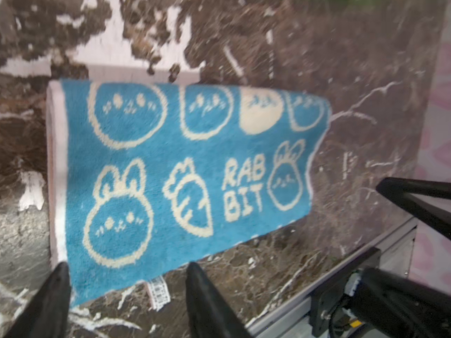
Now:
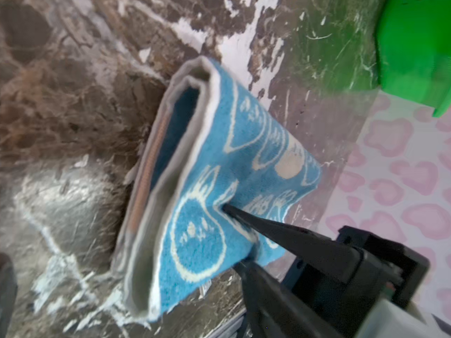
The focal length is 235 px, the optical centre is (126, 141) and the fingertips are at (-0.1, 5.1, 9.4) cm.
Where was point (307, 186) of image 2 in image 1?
[309, 129]
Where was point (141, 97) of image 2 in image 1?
out of view
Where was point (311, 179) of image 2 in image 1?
[308, 121]
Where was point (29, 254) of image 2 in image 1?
out of view
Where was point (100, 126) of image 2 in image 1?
out of view
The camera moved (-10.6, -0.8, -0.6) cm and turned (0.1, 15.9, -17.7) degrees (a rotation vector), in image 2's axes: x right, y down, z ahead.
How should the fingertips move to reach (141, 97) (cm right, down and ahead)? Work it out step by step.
In image 1: out of view, so can't triangulate
Depth by eye: about 11.2 cm
Right of the camera: about 0.7 cm
Down from the camera: about -1.9 cm
From the fingertips = (right, down, depth) - fingertips = (0.7, -1.9, 11.2) - (-0.1, 5.1, 9.4) = (0.8, -7.0, 1.8) cm
Between the fingers? no
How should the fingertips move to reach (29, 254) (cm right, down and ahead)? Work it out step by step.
In image 1: out of view, so can't triangulate
Depth by eye: about 10.0 cm
Right of the camera: about -4.1 cm
Down from the camera: about 4.5 cm
From the fingertips = (right, down, depth) - fingertips = (-4.1, 4.5, 10.0) - (-0.1, 5.1, 9.4) = (-4.0, -0.6, 0.6) cm
Between the fingers? maybe
